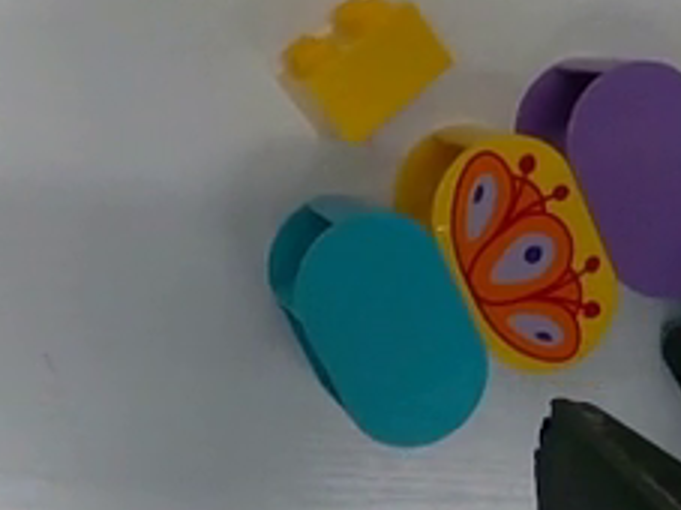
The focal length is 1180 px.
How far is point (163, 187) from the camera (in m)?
0.302
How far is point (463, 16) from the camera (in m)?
0.308
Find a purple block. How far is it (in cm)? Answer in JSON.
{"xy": [631, 121], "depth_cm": 29.0}
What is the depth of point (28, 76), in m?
0.290
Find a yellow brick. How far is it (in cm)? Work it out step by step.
Position in the image: (352, 76)
Edges: (333, 27), (401, 110)
Span in the image = sqrt((401 - 333)^2 + (110 - 27)^2) = 107 px
True span ≈ 2.6 cm
Depth = focal length * true span / span in the image = 1180 * 2.6 / 107 = 28.7 cm
